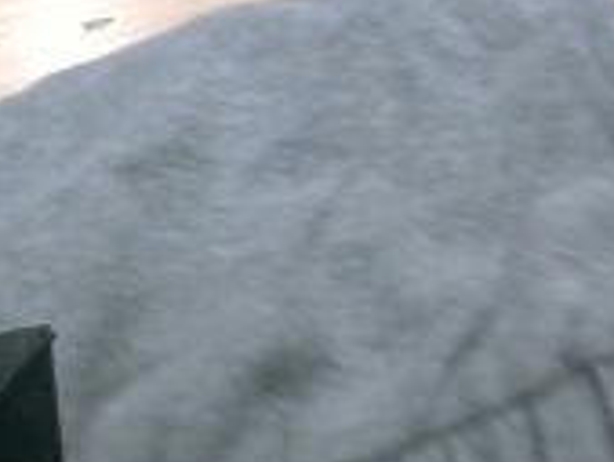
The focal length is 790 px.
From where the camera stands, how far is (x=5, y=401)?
80 mm

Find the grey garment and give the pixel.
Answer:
[292, 238]

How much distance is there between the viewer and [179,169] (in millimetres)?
187

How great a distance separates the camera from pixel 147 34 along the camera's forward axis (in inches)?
9.48

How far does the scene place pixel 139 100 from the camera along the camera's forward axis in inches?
7.89

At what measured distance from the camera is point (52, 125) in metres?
0.20

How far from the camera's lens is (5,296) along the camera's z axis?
6.48 inches

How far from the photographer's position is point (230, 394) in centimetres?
15.2

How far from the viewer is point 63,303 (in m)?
0.16
